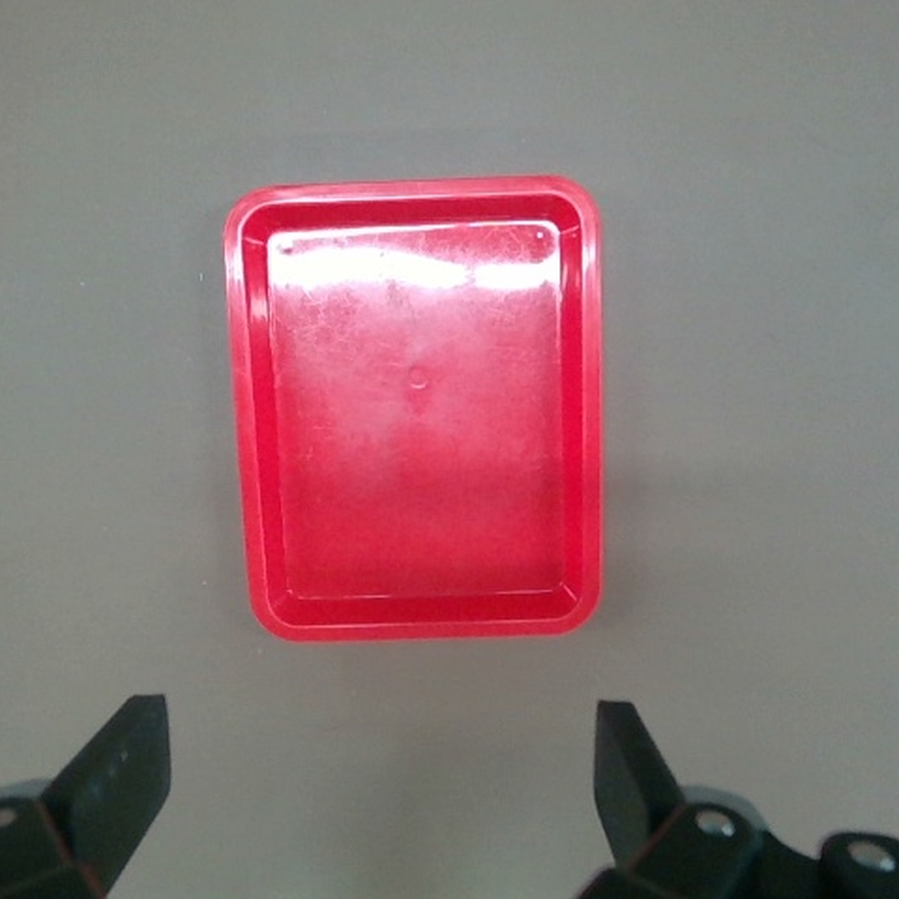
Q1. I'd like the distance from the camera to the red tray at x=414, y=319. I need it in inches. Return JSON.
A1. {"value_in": 21.4}

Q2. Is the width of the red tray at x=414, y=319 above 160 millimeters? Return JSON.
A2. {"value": true}

